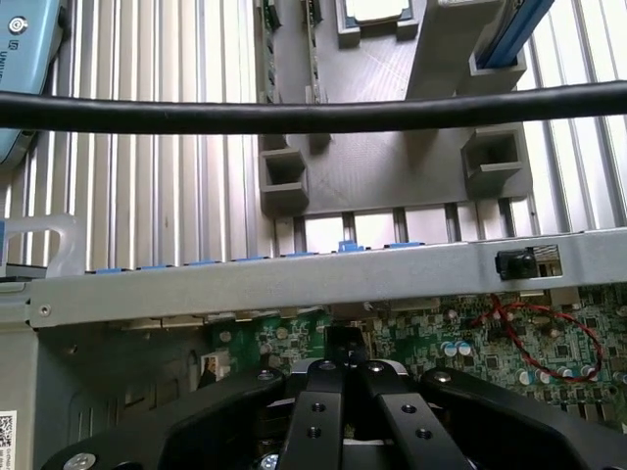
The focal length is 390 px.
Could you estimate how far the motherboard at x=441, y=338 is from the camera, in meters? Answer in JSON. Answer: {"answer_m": 0.265}
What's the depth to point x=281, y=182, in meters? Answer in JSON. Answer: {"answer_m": 0.303}
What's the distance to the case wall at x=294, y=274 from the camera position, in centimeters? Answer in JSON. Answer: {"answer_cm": 12.7}
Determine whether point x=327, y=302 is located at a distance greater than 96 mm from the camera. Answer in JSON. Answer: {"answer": true}
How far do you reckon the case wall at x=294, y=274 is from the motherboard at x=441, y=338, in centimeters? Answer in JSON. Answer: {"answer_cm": 17.7}
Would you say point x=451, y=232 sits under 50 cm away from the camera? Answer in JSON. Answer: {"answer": true}
